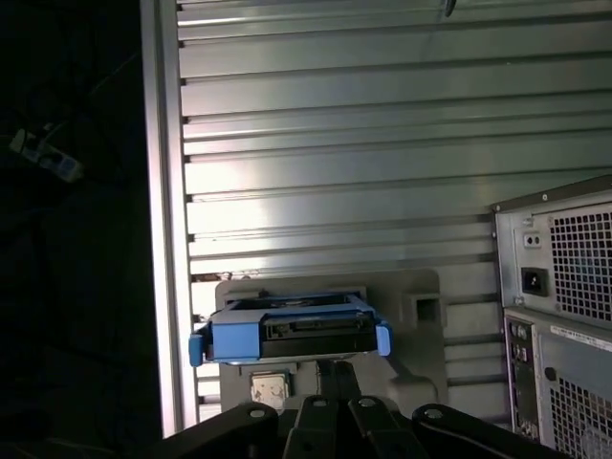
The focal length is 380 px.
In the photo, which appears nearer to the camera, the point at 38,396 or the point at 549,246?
the point at 549,246

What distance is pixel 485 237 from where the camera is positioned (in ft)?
1.235

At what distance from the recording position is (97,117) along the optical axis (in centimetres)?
122.2

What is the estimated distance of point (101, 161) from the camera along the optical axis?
1215 mm

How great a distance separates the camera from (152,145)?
1.239 feet

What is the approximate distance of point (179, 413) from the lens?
14.52 inches

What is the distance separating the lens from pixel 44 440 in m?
1.184

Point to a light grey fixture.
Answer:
[421, 288]

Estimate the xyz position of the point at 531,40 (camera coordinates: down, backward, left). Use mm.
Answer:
(-200, -386, -233)

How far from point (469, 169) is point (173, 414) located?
0.381m

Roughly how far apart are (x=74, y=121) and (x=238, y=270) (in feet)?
3.805

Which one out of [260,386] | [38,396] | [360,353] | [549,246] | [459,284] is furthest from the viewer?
[38,396]

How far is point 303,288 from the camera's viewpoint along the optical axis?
0.369 m

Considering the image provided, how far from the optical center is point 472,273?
1.229 ft

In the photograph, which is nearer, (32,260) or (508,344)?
(508,344)

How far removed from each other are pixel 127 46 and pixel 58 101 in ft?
0.946

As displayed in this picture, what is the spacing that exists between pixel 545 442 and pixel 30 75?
1.586 m

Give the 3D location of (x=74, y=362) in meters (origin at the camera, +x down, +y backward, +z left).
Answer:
(0.408, -1.188, 0.736)

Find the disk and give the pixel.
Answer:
(303, 330)
